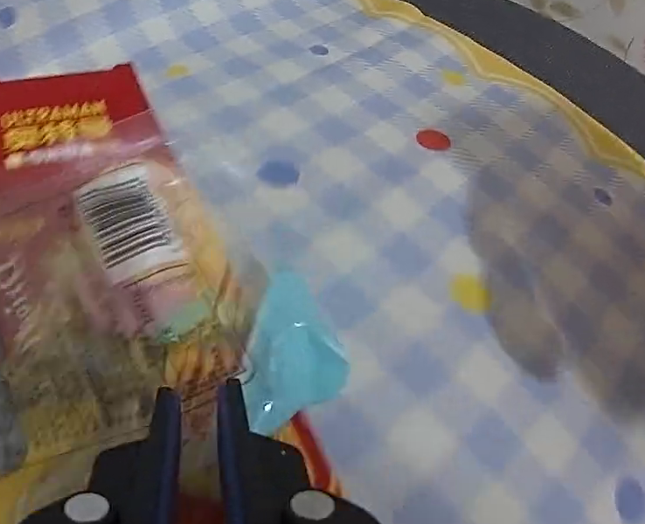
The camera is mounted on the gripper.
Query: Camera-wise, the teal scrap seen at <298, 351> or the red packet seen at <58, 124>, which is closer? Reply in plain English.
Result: The teal scrap, by the look of it.
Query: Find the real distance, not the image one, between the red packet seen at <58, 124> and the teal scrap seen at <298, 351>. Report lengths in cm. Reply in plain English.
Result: Roughly 13 centimetres.
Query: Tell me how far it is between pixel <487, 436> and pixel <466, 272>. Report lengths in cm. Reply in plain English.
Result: Straight line: 6 centimetres.
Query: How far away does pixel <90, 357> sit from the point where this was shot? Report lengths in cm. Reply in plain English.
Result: 12 centimetres from the camera.
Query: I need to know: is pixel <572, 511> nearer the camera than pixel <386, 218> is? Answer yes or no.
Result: Yes.
